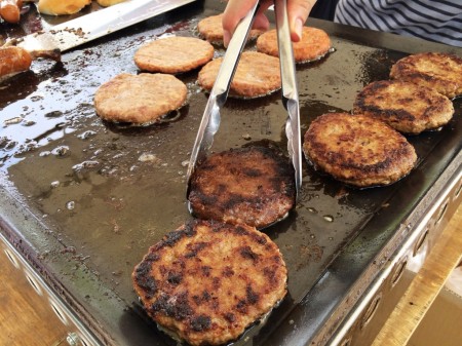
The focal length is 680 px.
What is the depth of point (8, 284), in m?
0.628
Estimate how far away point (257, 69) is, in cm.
72.6
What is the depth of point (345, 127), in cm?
61.5
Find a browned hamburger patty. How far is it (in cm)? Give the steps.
Pixel: (358, 149)
Endpoints: (305, 136), (414, 164)
Apparent span = √((414 − 305)² + (164 − 136)²) = 113 px
Real span ≈ 9.7 cm
Distance = focal length × real span ÷ apparent span = 680 × 9.7 ÷ 113 = 58.4 cm
